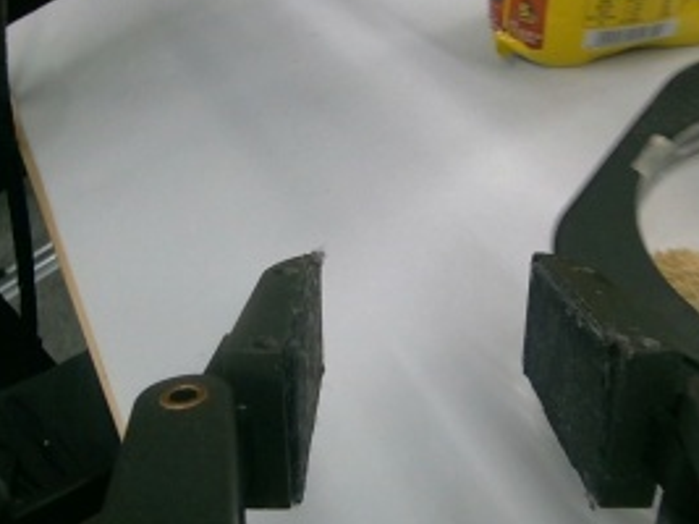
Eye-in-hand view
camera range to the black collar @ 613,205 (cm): 10.4
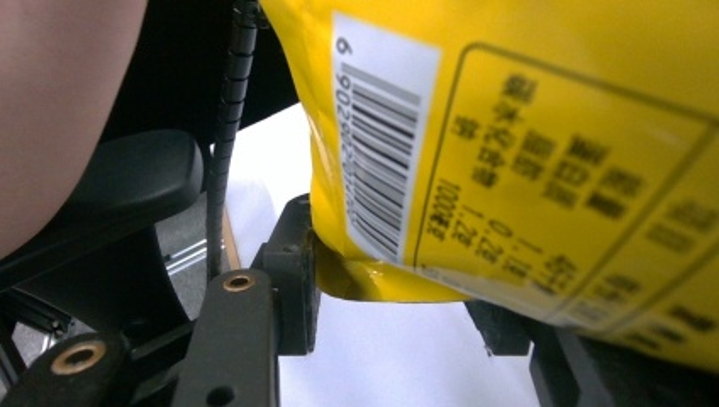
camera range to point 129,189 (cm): 21.9
